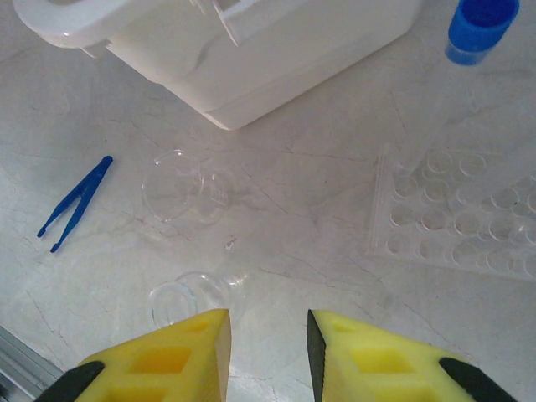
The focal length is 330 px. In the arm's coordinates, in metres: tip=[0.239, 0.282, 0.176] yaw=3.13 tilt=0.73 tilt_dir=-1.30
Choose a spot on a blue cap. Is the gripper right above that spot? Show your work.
Blue cap: pixel (481, 21)
Spot straight below the gripper: (321, 299)
Offset right in the image ≈ 0.064 m
Offset up in the image ≈ 0.084 m
Image right, in the arm's axes = (cos(yaw), sin(yaw)) = (cos(3.13), sin(3.13)) = (-1.000, 0.012)
Image up, in the arm's axes = (-sin(yaw), cos(yaw)) = (-0.012, -1.000)
Move = offset right × image right + offset up × image up = 0.064 × (-1.000, 0.012) + 0.084 × (-0.012, -1.000) = (-0.065, -0.083) m
New position = tip + move = (0.239, 0.282) + (-0.065, -0.083) = (0.174, 0.199) m
Length of the move = √((-0.065)² + (-0.083)²) = 0.105 m
Lined up (within 0.02 m)? 0.105 ≥ 0.02, so no
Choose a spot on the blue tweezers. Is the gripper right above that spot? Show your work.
Blue tweezers: pixel (86, 188)
Spot straight below the gripper: (321, 299)
Offset right in the image ≈ -0.219 m
Offset up in the image ≈ 0.103 m
Image right, in the arm's axes = (cos(yaw), sin(yaw)) = (cos(3.13), sin(3.13)) = (-1.000, 0.012)
Image up, in the arm's axes = (-sin(yaw), cos(yaw)) = (-0.012, -1.000)
Move = offset right × image right + offset up × image up = -0.219 × (-1.000, 0.012) + 0.103 × (-0.012, -1.000) = (0.218, -0.106) m
New position = tip + move = (0.239, 0.282) + (0.218, -0.106) = (0.457, 0.176) m
Length of the move = √(0.218² + (-0.106)²) = 0.242 m
Lined up (within 0.02 m)? 0.242 ≥ 0.02, so no
